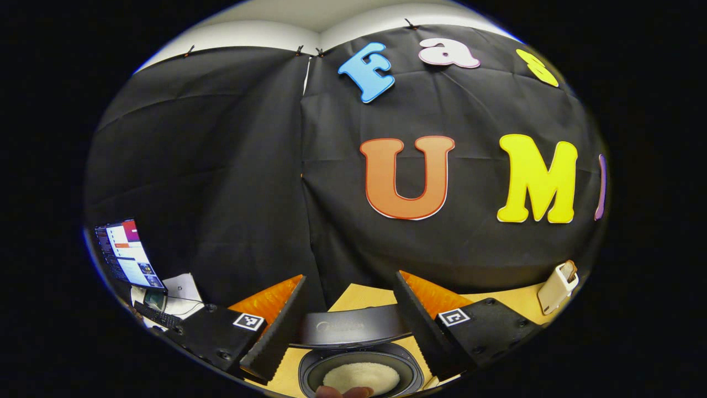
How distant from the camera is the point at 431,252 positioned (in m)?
0.523

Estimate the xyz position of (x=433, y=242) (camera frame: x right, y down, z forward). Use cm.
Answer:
(27.0, 15.7, 52.0)

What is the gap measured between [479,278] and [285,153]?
0.937 m

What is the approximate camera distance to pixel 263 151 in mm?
624

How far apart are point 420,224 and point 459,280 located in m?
0.297

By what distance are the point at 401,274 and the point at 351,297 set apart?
0.596m

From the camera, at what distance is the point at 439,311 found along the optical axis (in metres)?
0.071

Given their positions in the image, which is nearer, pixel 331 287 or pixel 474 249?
pixel 474 249

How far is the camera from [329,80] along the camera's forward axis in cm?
63.5

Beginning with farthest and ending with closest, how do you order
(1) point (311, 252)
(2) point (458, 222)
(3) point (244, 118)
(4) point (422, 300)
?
(1) point (311, 252)
(3) point (244, 118)
(2) point (458, 222)
(4) point (422, 300)

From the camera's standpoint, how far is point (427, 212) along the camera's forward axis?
526 mm

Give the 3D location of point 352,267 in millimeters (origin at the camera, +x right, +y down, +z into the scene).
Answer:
(2, 331, 709)

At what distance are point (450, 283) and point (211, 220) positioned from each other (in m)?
0.977

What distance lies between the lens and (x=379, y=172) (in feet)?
1.956

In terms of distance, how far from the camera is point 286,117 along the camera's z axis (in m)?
0.654

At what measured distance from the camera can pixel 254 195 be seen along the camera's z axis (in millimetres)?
628

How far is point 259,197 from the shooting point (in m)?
0.640

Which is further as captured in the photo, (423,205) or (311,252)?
(311,252)

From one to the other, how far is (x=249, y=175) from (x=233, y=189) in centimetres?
9.2

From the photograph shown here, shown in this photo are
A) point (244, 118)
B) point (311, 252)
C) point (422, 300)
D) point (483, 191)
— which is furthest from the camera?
point (311, 252)

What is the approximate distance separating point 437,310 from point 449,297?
0.019m

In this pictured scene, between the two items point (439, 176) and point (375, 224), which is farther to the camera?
point (375, 224)

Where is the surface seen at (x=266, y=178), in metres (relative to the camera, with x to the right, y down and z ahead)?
(-0.347, -0.103, 0.647)
